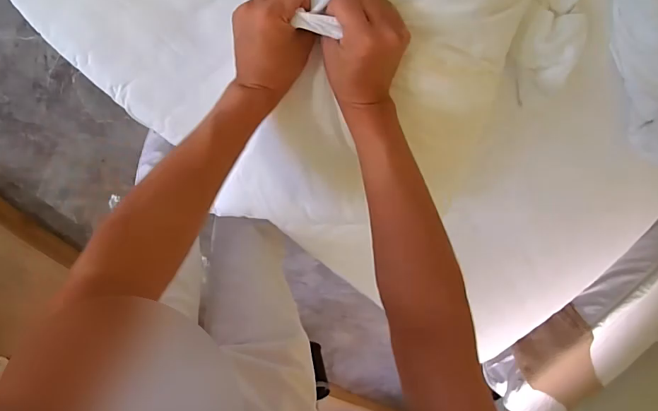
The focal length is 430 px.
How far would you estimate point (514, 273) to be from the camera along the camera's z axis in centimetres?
108.7

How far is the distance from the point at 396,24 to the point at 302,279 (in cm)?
159.0

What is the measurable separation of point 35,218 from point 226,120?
1386 mm

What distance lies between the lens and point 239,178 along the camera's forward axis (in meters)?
0.552

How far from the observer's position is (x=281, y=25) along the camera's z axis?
36.9 centimetres

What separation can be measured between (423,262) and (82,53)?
497mm

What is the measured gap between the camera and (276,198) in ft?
1.892

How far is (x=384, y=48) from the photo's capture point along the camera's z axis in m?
0.374

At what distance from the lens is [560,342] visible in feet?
6.392

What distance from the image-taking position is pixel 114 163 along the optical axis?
118.0cm

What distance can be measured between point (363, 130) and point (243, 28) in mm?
156

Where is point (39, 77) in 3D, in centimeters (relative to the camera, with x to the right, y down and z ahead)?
(-80.9, -34.5, 98.4)

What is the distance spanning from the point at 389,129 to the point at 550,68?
1.245 feet

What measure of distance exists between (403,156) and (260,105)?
154mm

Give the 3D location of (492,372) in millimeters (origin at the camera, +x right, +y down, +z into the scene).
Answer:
(906, 904, 2087)

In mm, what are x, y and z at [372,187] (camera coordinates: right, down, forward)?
(45, -17, 445)

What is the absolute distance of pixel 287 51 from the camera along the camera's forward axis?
396mm

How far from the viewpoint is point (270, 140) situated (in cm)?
50.8
